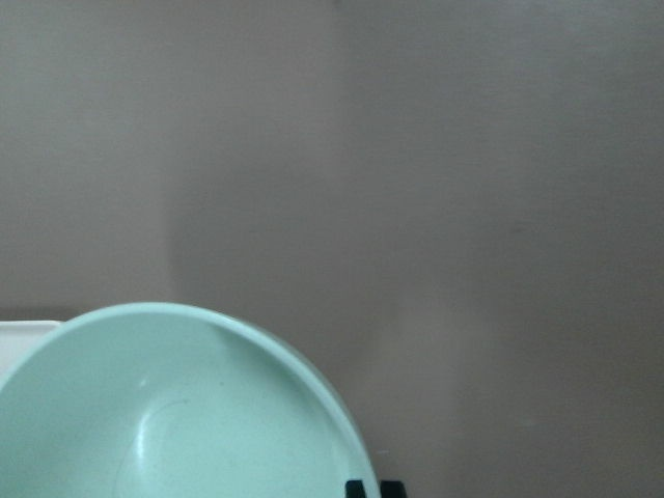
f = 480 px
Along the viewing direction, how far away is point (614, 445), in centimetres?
22.3cm.
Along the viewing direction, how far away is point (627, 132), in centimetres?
21.5cm.
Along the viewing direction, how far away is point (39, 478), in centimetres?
19.1cm.
